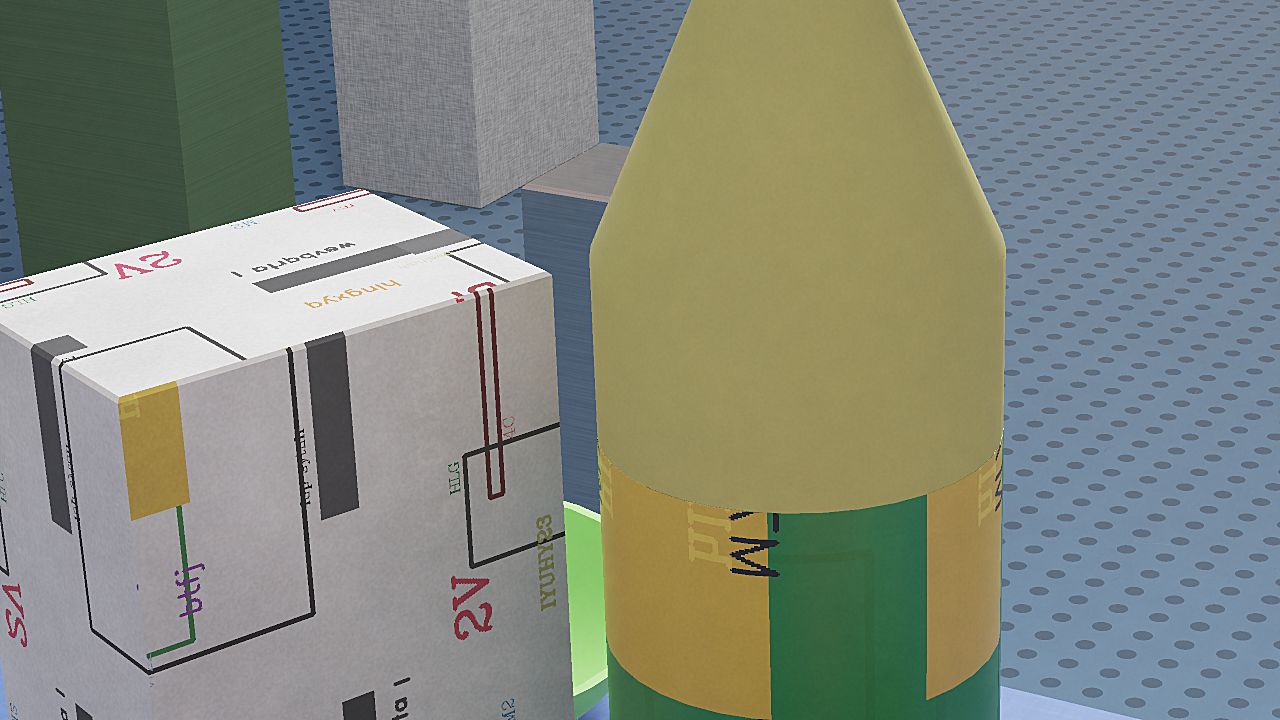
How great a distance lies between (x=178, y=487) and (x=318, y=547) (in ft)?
0.109

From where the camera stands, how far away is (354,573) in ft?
1.716

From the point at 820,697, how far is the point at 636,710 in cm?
4.0

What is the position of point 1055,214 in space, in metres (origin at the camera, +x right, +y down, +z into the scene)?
(0.493, -0.173, 3.397)

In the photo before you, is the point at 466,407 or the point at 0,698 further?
the point at 0,698

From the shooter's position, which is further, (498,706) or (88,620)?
(498,706)

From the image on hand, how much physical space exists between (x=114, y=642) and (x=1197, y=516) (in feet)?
7.228

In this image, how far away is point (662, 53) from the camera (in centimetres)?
408.3

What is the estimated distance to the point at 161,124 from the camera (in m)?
2.844

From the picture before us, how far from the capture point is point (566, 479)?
2482 millimetres

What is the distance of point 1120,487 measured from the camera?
269.0 cm

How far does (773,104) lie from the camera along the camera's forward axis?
490 mm

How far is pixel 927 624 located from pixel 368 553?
0.103 metres

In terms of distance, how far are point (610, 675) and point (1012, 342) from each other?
2.515 m

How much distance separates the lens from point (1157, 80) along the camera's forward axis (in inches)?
152.68

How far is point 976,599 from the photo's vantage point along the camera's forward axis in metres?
0.527

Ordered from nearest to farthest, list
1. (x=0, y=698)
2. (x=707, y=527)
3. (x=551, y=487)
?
(x=707, y=527) → (x=551, y=487) → (x=0, y=698)

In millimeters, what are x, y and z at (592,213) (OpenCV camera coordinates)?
(-39, -121, 2368)

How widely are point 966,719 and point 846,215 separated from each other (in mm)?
105

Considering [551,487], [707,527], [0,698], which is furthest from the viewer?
[0,698]

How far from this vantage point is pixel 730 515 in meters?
0.505

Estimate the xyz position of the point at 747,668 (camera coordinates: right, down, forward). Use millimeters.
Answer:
(19, 56, 516)
